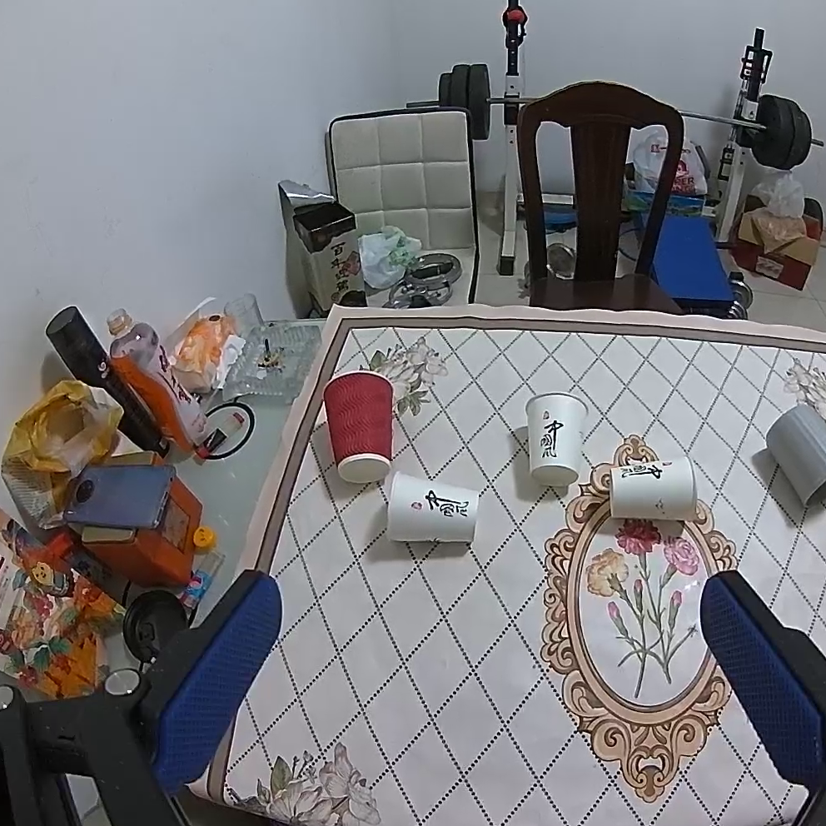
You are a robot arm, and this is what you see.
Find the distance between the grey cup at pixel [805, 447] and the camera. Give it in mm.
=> Around 497 mm.
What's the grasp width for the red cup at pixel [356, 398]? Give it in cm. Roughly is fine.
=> I'd put it at 7 cm.
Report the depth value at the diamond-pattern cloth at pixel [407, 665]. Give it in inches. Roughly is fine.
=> Roughly 17 in from the viewpoint.
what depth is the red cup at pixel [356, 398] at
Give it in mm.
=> Around 555 mm.
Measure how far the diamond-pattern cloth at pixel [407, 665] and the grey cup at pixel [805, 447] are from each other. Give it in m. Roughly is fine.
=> Looks like 0.48 m.
